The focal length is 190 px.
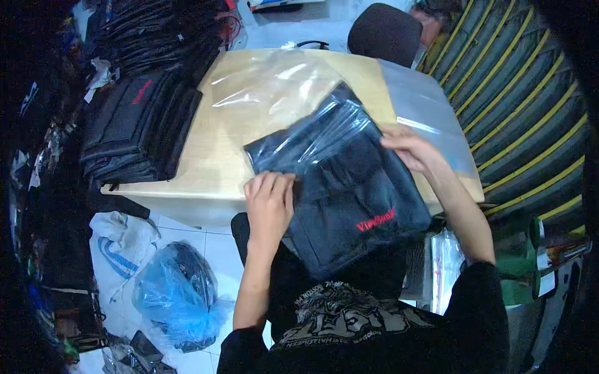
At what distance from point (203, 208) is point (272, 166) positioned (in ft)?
3.012

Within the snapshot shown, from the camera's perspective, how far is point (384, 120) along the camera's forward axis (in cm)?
46.0

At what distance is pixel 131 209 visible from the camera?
94.0 centimetres

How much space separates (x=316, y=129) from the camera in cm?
32.8

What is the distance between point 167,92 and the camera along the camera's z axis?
1.110 ft

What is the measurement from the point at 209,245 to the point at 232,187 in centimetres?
86.1

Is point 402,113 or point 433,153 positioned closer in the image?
point 433,153

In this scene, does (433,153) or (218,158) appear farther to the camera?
(218,158)

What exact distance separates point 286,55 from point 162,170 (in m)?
0.433

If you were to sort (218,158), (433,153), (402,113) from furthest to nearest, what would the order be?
(402,113), (218,158), (433,153)

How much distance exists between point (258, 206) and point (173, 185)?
233 mm

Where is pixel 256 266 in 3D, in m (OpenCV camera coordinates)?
(-0.074, 0.134, 0.301)

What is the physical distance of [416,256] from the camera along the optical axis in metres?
0.608

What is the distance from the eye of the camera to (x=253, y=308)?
0.988 feet

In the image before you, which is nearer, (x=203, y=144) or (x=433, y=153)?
(x=433, y=153)

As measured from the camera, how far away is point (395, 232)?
313 mm

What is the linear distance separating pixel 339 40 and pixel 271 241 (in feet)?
4.355

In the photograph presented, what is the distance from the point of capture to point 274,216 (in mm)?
292

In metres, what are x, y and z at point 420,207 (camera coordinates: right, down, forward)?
(0.209, 0.034, 0.285)

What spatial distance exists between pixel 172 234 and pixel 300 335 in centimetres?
118.2

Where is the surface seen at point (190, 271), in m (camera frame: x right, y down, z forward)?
(-0.596, 0.456, 0.852)

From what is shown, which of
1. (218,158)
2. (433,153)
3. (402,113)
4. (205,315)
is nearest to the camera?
(433,153)

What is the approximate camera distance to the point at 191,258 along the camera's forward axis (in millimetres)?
932
